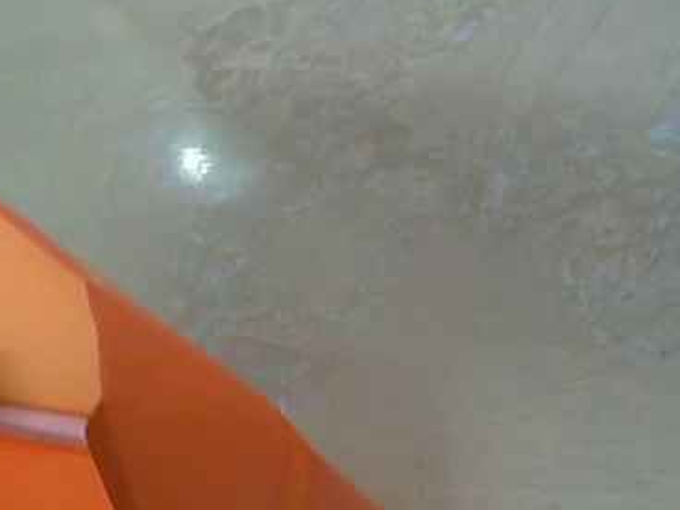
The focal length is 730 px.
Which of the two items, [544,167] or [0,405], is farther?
[544,167]

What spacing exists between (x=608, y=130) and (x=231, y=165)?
194mm

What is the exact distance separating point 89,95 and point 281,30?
0.451ft

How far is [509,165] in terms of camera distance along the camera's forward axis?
34.0 centimetres

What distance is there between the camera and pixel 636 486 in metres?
0.263

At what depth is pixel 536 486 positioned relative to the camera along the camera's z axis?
0.274m

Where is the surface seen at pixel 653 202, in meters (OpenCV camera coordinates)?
(0.132, -0.022, 0.308)

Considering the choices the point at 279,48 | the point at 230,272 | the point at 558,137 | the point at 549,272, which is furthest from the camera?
the point at 279,48

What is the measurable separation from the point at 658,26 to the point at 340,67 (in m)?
0.162

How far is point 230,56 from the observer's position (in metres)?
0.440

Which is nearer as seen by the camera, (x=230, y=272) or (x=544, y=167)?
(x=544, y=167)

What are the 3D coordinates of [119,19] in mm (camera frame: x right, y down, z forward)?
(-153, -163, 496)

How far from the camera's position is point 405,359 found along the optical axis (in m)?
0.314

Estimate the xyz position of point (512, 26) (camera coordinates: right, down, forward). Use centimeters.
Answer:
(8.9, -11.8, 37.6)

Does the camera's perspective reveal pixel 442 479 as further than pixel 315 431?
No

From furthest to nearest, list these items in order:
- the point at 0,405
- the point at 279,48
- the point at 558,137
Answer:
1. the point at 279,48
2. the point at 558,137
3. the point at 0,405

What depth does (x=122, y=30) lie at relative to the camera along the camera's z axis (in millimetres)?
489

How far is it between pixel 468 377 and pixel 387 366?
0.116ft

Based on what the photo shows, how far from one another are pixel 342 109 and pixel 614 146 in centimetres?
14.0

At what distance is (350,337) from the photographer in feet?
1.076

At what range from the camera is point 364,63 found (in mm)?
399

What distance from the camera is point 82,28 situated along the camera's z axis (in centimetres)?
50.7

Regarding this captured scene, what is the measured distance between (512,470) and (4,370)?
189mm
